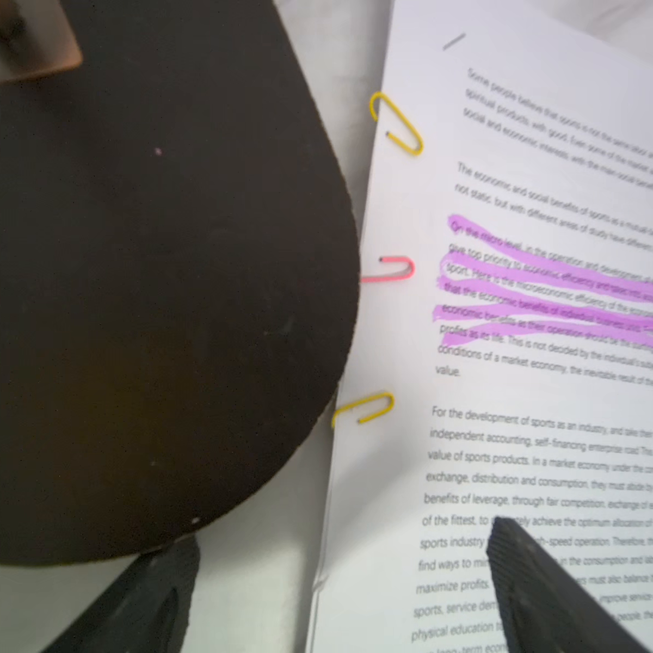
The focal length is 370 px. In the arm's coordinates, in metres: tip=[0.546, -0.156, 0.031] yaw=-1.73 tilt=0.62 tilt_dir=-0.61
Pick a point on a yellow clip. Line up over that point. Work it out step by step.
Yellow clip: at (377, 93)
Going straight down, the gripper lands at: (322, 517)
Offset right in the image: about 0.018 m
Offset up in the image: about 0.122 m
Image right, in the arm's axes = (cos(yaw), sin(yaw)) = (cos(-1.73), sin(-1.73)) = (-0.159, -0.987)
Image up, in the arm's axes = (-sin(yaw), cos(yaw)) = (0.987, -0.159)
Move = offset right * image right + offset up * image up = 0.018 * (-0.159, -0.987) + 0.122 * (0.987, -0.159) = (0.118, -0.037) m
Target = tip + move = (0.546, -0.156) + (0.118, -0.037) = (0.664, -0.193) m
Distance to move = sqrt(0.118^2 + (-0.037)^2) = 0.124 m
Already lined up (within 0.02 m)? 0.124 >= 0.02, so no
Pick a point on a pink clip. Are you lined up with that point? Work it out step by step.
Pink clip: at (407, 273)
Going straight down, the gripper lands at: (322, 517)
Offset right in the image: about 0.029 m
Offset up in the image: about 0.068 m
Image right, in the arm's axes = (cos(yaw), sin(yaw)) = (cos(-1.73), sin(-1.73)) = (-0.159, -0.987)
Image up, in the arm's axes = (-sin(yaw), cos(yaw)) = (0.987, -0.159)
Move = offset right * image right + offset up * image up = 0.029 * (-0.159, -0.987) + 0.068 * (0.987, -0.159) = (0.063, -0.039) m
Target = tip + move = (0.546, -0.156) + (0.063, -0.039) = (0.609, -0.195) m
Distance to move = sqrt(0.063^2 + (-0.039)^2) = 0.074 m
Lined up (within 0.02 m)? 0.074 >= 0.02, so no
